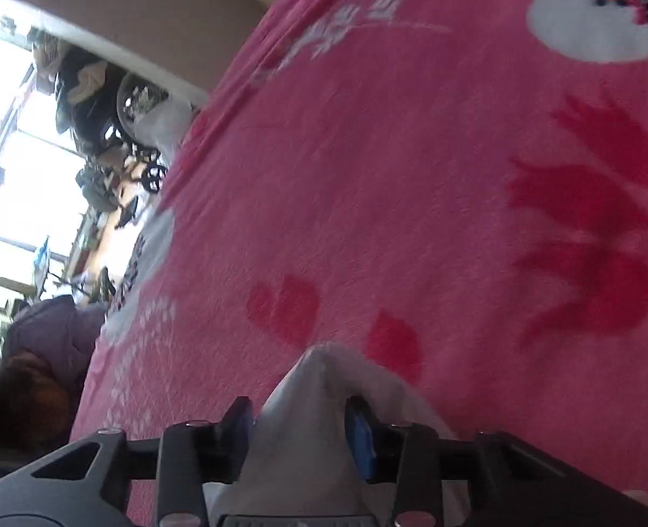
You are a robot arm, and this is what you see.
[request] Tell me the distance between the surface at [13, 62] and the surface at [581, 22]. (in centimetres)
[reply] 278.1 centimetres
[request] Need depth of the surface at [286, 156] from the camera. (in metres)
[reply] 0.305 metres
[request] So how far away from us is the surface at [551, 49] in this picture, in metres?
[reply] 0.176 metres
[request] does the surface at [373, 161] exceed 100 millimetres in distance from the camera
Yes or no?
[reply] yes
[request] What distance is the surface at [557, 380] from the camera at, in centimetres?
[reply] 12.9 centimetres
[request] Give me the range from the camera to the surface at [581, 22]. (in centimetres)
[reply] 16.4 centimetres
